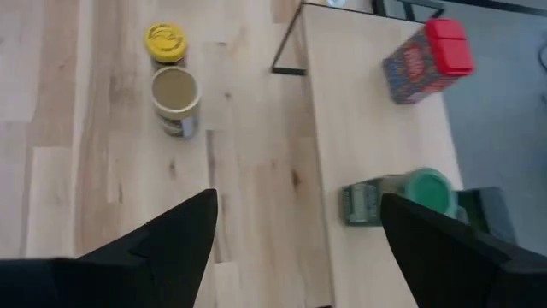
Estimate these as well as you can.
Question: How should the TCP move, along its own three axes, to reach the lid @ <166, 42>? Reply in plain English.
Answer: The fingertips need to go 14.1 centimetres left, 6.8 centimetres up and 25.9 centimetres forward.

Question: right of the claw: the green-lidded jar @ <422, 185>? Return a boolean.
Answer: true

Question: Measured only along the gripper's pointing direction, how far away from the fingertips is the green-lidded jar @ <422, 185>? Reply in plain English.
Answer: 8.8 centimetres or so.

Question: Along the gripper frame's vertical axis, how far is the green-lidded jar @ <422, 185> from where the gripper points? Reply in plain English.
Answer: The TCP, moving up or down in the tool frame to center on the green-lidded jar @ <422, 185>, needs to go 3.6 centimetres down.

